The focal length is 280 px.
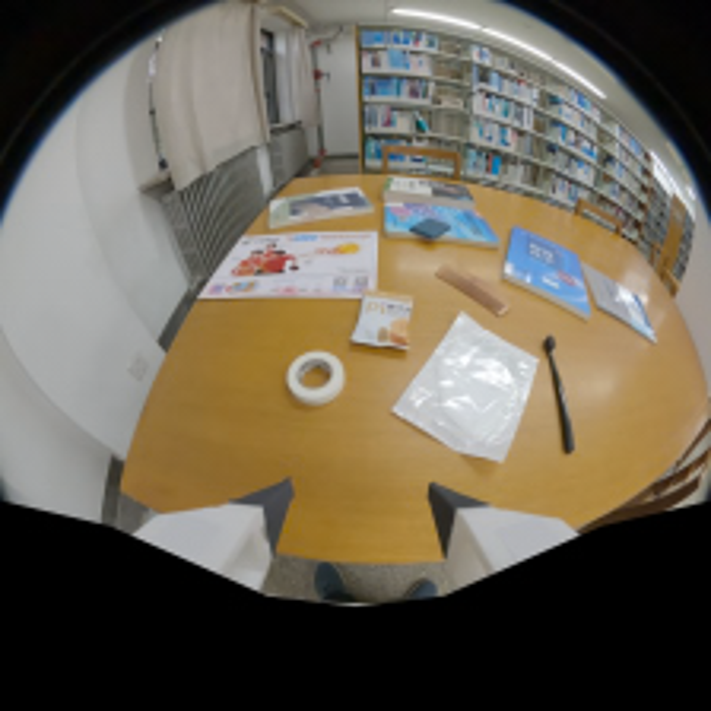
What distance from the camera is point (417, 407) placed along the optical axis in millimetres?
303

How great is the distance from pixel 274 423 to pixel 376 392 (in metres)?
0.122

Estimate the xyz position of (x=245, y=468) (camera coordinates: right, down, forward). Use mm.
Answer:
(-118, 119, 265)

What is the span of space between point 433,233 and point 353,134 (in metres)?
4.371

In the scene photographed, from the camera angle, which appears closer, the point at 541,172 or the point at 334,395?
the point at 334,395

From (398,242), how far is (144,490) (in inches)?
23.76

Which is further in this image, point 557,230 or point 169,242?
point 169,242

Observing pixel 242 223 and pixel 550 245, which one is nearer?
pixel 550 245

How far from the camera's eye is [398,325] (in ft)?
1.206

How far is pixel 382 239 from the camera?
20.97 inches

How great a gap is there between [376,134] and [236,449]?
8.823 ft

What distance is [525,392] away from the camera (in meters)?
0.307

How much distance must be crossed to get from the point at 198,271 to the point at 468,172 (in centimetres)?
246.2

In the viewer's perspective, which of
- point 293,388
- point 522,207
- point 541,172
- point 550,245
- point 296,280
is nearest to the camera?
point 293,388

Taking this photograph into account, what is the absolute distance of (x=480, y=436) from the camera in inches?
10.77

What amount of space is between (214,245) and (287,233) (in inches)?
53.43

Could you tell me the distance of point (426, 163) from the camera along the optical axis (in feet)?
6.719

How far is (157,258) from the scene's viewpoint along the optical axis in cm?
119.1

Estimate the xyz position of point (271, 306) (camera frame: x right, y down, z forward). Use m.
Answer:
(-0.132, -0.080, 0.418)

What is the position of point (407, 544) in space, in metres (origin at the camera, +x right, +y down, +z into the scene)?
(0.049, 0.176, 0.215)

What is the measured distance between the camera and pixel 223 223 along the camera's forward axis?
163.4 centimetres

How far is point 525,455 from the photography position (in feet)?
0.853

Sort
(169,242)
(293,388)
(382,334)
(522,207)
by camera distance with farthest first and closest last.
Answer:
(169,242), (522,207), (382,334), (293,388)
